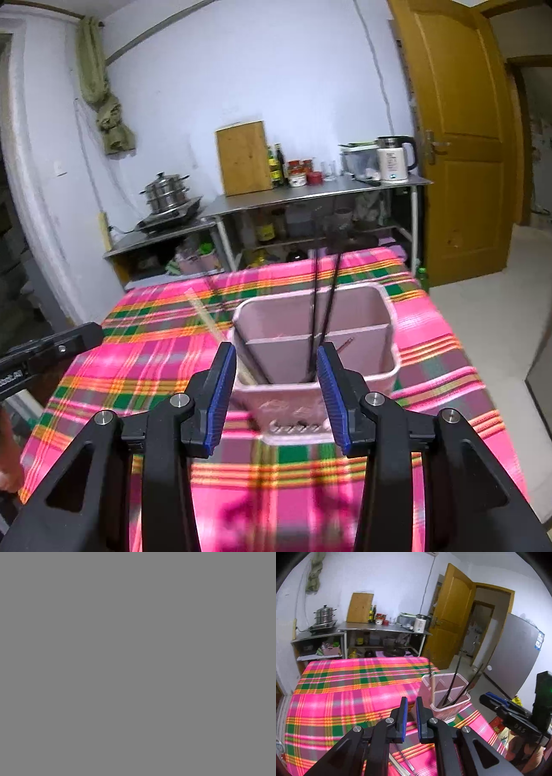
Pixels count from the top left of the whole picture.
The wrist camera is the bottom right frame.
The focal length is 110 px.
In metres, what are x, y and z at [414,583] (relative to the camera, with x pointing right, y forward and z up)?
(0.029, 1.232, 1.402)

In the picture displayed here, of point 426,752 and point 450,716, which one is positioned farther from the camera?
point 450,716

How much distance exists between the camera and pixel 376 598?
3.851ft

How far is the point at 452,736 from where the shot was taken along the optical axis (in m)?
0.06

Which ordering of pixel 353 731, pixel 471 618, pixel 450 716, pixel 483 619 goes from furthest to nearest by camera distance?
pixel 471 618 → pixel 483 619 → pixel 450 716 → pixel 353 731

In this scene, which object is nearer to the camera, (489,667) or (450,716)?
(450,716)

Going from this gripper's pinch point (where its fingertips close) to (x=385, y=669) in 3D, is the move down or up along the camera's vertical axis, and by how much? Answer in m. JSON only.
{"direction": "up", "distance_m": 0.051}

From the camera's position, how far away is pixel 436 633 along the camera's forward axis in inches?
61.00

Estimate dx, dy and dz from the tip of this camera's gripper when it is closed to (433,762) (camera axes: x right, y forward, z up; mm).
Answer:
(56, 73, -207)

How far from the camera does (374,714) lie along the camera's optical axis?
0.972 ft

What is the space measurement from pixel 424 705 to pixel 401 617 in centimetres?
146.2

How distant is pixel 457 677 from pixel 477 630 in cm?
408.0

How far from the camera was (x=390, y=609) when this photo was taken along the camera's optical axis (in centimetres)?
136.7

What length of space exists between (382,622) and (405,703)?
1.50 metres

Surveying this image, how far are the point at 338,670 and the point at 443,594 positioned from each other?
155.7cm

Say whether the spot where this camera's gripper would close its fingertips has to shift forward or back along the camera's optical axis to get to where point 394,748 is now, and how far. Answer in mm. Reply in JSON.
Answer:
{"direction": "forward", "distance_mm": 92}

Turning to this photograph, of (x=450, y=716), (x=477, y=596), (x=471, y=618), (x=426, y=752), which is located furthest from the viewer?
(x=471, y=618)

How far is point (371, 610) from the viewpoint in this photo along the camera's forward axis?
4.021ft

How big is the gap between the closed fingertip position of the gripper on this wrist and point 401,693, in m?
0.28

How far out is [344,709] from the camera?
0.27 meters

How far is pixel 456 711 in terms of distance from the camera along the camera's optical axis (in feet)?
0.97

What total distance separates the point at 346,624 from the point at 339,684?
1100 millimetres

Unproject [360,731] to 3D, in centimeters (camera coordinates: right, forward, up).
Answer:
(-3.9, 6.3, -4.3)

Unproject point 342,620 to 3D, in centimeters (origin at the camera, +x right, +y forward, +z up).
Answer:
(-100.9, 112.8, 75.2)

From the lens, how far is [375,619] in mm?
1309

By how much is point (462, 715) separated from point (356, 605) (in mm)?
1620
